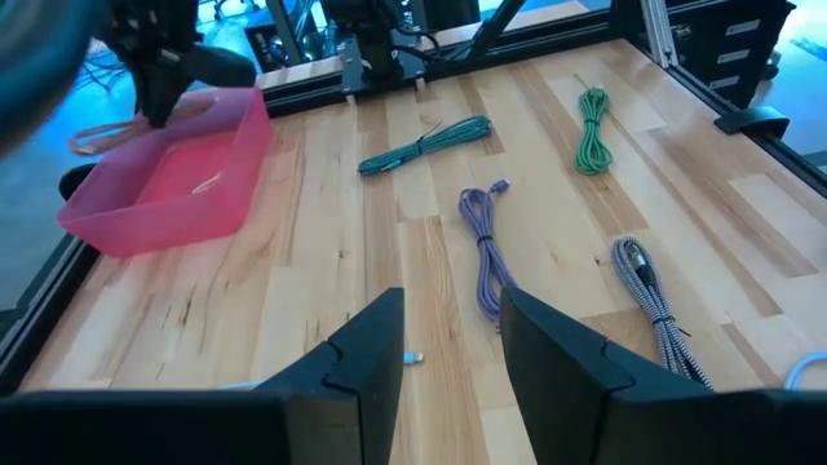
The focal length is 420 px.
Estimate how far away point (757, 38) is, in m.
0.613
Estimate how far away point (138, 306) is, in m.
0.422
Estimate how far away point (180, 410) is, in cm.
3.5
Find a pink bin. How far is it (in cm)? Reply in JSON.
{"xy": [145, 213], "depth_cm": 43.2}
